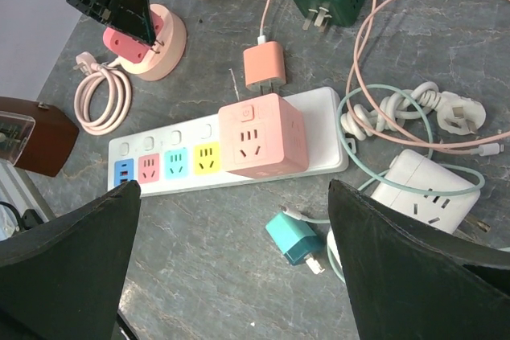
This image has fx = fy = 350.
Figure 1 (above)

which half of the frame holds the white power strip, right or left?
Left
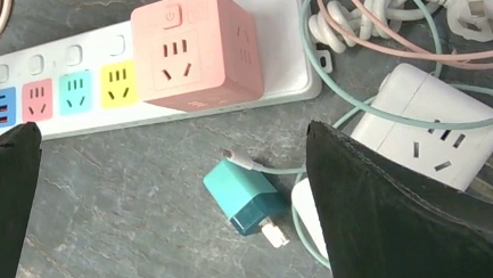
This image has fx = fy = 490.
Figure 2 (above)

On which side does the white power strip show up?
Left
